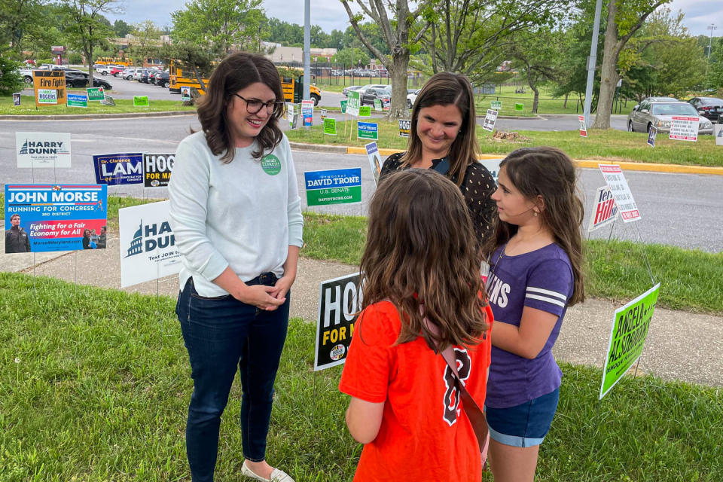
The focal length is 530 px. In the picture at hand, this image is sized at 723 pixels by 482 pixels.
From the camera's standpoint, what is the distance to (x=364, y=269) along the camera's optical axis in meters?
1.48

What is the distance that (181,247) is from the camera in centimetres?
206

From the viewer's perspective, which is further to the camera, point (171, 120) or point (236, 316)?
point (171, 120)

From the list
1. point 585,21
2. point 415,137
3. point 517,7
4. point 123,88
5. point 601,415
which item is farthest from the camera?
point 123,88

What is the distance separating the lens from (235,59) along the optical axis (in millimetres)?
2127

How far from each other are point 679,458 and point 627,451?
238 mm

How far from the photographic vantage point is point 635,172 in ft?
41.2

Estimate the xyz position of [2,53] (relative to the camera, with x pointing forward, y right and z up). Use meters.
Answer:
(29.86, -20.15, 10.55)

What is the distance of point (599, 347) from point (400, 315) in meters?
3.27

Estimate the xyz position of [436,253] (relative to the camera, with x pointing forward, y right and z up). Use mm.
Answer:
(1391, 196, -32)

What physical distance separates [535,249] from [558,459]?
1455 millimetres

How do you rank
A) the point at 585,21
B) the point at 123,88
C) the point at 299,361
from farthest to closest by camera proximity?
the point at 123,88, the point at 585,21, the point at 299,361

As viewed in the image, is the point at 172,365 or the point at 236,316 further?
the point at 172,365

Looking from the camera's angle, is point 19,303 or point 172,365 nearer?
point 172,365

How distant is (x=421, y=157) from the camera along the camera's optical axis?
101 inches

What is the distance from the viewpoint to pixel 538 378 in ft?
6.34

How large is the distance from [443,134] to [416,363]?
52.5 inches

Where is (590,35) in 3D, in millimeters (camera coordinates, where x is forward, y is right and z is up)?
(37594, 16214, 14510)

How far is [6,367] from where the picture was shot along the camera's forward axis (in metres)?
3.34

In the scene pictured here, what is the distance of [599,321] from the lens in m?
4.48

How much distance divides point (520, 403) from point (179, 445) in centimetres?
179

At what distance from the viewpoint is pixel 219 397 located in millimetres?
2189

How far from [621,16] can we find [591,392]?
19704 mm
